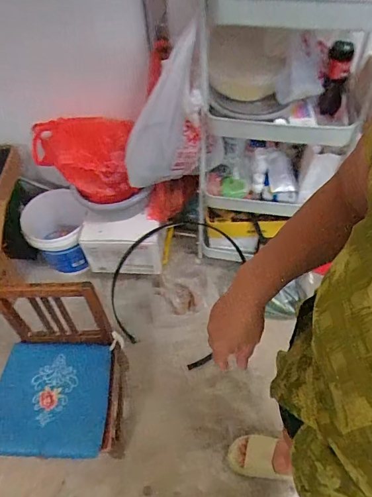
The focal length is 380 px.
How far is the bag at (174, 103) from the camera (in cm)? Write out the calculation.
Opposite edges: (191, 20), (220, 164)
Physical size ≈ 39.4 cm
Apparent size = sqrt((220 - 191)^2 + (164 - 20)^2) = 147 px
Depth = focal length * physical size / apparent size = 380 * 39.4 / 147 = 101.9 cm
